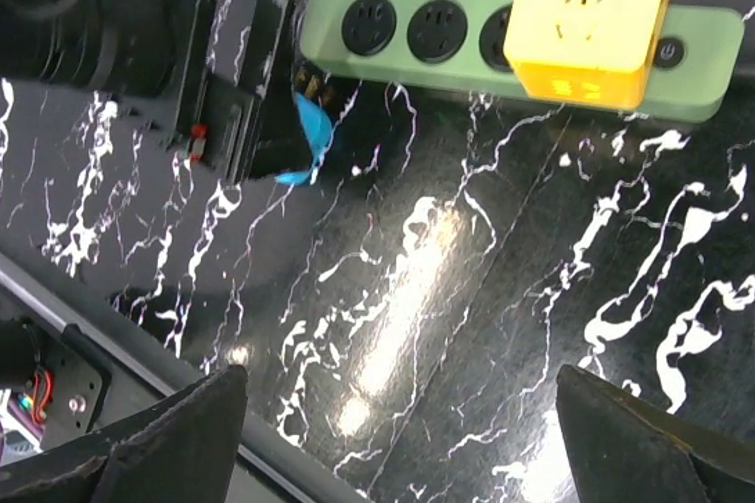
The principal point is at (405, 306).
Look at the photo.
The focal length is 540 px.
With x right, y down, z forward as the camera axes, give the position of the yellow plug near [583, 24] relative to the gripper's fingertips in inches.
(3.0, -5.4, 2.9)

Work out the vector from the gripper's fingertips to the green power strip, giving x, y, z in inches along the camera axes x right, y down, z forward.
(5.7, -5.8, 4.4)

